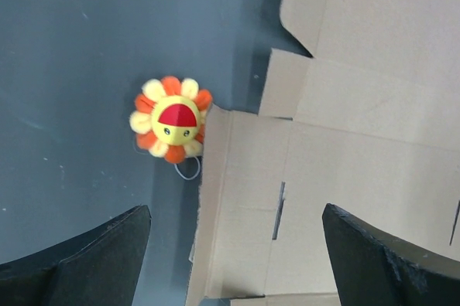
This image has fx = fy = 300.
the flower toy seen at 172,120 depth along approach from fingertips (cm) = 10
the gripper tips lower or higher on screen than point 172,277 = higher
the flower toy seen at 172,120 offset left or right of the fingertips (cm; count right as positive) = -5
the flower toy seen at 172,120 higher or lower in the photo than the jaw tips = higher
